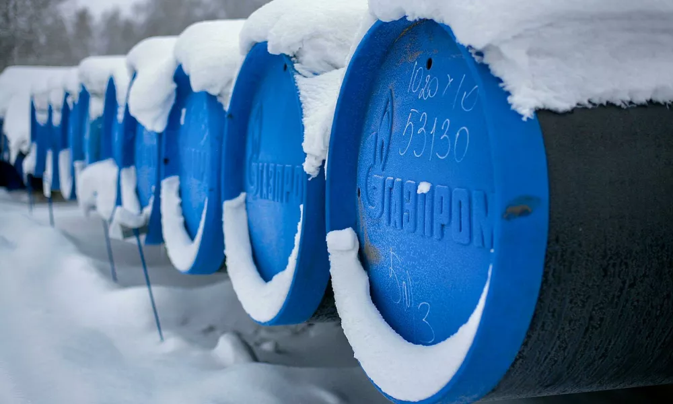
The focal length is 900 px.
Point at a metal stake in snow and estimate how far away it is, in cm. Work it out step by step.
Position in the image: (148, 284)
Edges: (134, 229), (161, 341)
Span in the image = sqrt((161 - 134)**2 + (341 - 229)**2) = 115 px
True span ~ 54.1 cm
Distance from the camera = focal length * true span / span in the image = 900 * 54.1 / 115 = 423.4 cm
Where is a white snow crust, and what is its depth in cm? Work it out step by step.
Position in the image: (247, 269)
Edges: (232, 199), (272, 318)
Span in the image = sqrt((272 - 232)**2 + (318 - 199)**2) = 126 px
True span ~ 49.8 cm
Distance from the camera = focal length * true span / span in the image = 900 * 49.8 / 126 = 355.7 cm
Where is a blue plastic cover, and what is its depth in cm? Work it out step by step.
Position in the image: (277, 180)
Edges: (253, 48), (301, 321)
Span in the image = sqrt((301 - 253)**2 + (321 - 48)**2) = 277 px
True span ~ 106.2 cm
Distance from the camera = focal length * true span / span in the image = 900 * 106.2 / 277 = 345.1 cm
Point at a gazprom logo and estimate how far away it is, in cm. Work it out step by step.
Position in the image: (424, 201)
Edges: (367, 165), (492, 244)
Span in the image = sqrt((492 - 367)**2 + (244 - 165)**2) = 148 px
True span ~ 43.2 cm
Distance from the camera = focal length * true span / span in the image = 900 * 43.2 / 148 = 262.7 cm
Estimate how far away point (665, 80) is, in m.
2.352
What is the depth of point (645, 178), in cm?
233.2
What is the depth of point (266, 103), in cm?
351.7
